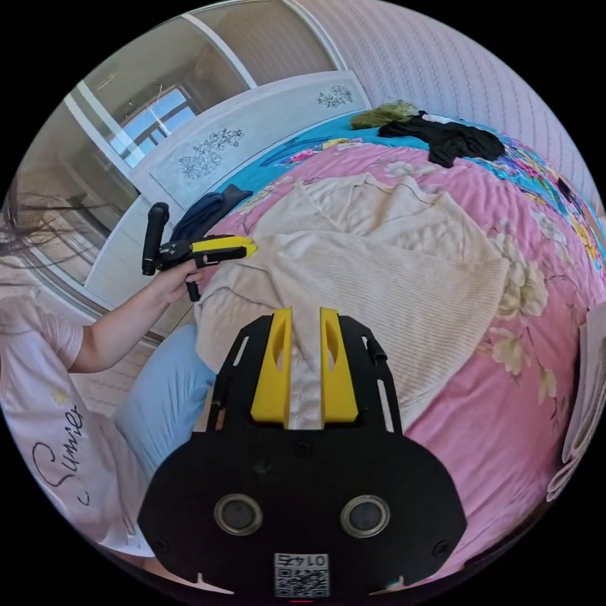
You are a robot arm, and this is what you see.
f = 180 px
Question: Pixel (262, 290) or pixel (226, 212): which one is nearer the camera?
Answer: pixel (262, 290)

Question: Who is nearer to the camera, pixel (377, 355) or pixel (330, 228)?
Answer: pixel (377, 355)

Question: Based on this photo, what's the distance between pixel (421, 233) and pixel (226, 212)? (Unit: inches) Round it.
Answer: 31

Question: Looking at this photo, is pixel (300, 417) farther from the camera than pixel (421, 233)?
Answer: Nope

Question: What's the depth to pixel (340, 351)? (Unit: inches) Round it.
Answer: 3

